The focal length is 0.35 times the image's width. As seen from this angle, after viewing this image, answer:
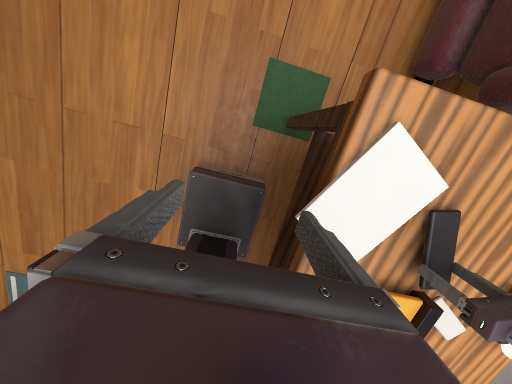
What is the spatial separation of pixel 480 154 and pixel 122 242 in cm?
65.1

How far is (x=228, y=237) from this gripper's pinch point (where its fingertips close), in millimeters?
913

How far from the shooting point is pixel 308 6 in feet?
3.154

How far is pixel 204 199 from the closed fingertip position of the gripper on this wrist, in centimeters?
84.3

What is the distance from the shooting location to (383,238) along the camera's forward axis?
0.462 m

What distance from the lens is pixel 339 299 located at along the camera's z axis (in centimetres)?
6.9

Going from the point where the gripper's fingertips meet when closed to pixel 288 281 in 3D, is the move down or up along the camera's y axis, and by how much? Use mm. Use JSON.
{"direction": "down", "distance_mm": 17}

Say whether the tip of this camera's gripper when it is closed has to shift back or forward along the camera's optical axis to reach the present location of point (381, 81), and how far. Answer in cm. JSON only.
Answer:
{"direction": "forward", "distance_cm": 18.5}

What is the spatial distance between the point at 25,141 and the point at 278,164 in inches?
56.20

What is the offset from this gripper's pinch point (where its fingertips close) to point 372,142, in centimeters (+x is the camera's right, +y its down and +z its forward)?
(25.3, -11.7, 22.0)

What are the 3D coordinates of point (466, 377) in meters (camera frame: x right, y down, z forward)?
(0.728, 0.641, 0.676)

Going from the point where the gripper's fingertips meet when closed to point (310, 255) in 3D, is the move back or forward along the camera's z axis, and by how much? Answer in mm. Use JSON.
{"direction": "back", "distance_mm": 34}

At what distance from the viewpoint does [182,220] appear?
1.020 m

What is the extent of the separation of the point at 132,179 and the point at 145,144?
0.234 meters

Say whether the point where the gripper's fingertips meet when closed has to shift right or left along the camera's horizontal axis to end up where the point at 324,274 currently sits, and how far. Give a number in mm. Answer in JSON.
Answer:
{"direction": "right", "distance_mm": 56}

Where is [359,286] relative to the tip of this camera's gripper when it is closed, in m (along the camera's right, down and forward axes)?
(0.054, 0.023, -0.106)

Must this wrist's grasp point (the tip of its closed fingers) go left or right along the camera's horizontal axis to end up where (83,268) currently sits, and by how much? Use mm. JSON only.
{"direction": "left", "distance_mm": 34}

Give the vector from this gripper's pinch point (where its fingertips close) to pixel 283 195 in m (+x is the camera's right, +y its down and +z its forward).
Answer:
(0.190, 0.008, 1.080)

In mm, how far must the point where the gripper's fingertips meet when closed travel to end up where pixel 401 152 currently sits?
388

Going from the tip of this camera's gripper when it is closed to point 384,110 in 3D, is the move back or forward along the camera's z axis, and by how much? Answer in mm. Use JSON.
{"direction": "forward", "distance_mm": 201}
